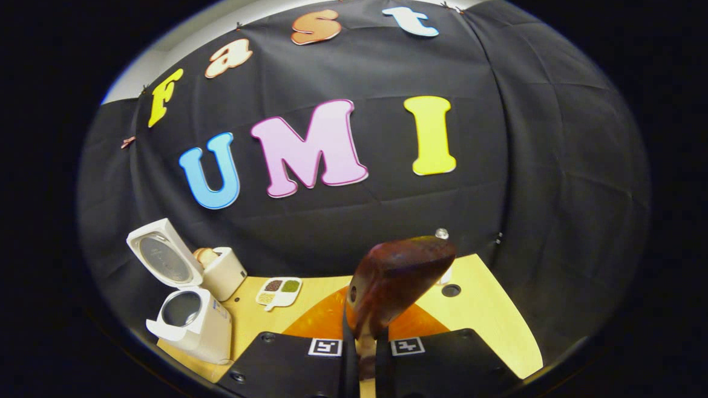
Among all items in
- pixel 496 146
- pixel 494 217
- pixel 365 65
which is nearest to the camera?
pixel 365 65

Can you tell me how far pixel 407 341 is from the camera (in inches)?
2.33

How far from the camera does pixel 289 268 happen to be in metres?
0.758

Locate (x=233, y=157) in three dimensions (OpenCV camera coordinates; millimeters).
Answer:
(-447, -173, 604)

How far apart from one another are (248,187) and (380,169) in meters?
0.481

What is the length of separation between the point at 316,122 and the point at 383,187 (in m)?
0.333

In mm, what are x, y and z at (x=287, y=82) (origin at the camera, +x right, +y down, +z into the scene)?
(-235, -453, 525)

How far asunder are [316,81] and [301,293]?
80.4cm

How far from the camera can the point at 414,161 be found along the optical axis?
0.616 metres

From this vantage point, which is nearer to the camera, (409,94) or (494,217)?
(409,94)

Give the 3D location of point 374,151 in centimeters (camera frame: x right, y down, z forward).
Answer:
(6.4, -17.3, 60.5)

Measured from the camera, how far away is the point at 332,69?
51.6 cm

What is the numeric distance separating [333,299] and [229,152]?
2.348ft

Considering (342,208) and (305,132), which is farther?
(342,208)

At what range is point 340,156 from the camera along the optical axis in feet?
1.998

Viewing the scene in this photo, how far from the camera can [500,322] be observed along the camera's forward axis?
0.846 ft

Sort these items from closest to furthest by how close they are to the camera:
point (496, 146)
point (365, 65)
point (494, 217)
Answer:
1. point (365, 65)
2. point (496, 146)
3. point (494, 217)

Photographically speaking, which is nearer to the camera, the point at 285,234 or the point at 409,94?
the point at 409,94

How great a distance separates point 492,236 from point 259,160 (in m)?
1.042

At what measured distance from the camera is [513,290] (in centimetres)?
59.5

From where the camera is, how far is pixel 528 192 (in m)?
0.530

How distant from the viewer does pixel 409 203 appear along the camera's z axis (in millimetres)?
662

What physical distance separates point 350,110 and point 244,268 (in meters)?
0.881
